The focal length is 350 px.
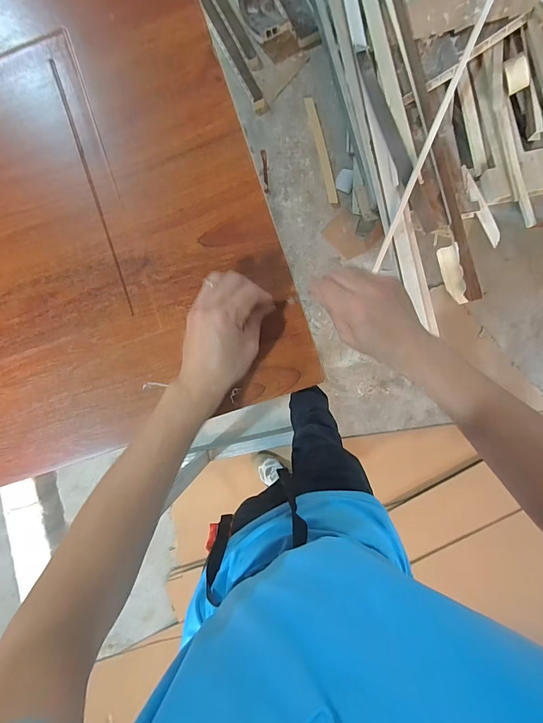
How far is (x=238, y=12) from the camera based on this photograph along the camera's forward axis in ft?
4.71

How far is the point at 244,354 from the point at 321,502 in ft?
1.09

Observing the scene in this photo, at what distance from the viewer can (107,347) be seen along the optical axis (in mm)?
432

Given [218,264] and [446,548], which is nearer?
[218,264]

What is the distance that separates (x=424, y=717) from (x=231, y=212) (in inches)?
18.28

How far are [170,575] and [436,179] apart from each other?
1.70 m

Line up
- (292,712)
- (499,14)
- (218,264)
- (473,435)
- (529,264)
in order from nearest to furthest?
1. (292,712)
2. (473,435)
3. (218,264)
4. (499,14)
5. (529,264)

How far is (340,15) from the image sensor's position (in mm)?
1033

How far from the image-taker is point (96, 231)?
1.422ft

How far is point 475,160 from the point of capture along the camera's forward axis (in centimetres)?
104.3

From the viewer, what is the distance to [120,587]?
0.31 metres

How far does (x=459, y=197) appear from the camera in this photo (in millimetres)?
992

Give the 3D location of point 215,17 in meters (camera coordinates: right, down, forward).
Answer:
(-0.226, -1.396, 1.425)

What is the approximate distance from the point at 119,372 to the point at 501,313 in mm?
1438

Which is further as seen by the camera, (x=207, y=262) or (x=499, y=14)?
(x=499, y=14)

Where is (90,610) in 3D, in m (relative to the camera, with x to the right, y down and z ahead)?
(-0.146, 0.201, 0.284)

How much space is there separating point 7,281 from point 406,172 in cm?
97.4

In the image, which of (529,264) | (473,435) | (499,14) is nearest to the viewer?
(473,435)

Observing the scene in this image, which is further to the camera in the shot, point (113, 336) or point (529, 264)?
point (529, 264)

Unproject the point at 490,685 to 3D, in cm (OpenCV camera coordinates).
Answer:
(13.3, 19.7, 21.3)

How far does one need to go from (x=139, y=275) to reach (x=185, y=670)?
40.1cm

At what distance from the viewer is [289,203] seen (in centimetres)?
141.7

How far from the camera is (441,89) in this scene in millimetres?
977
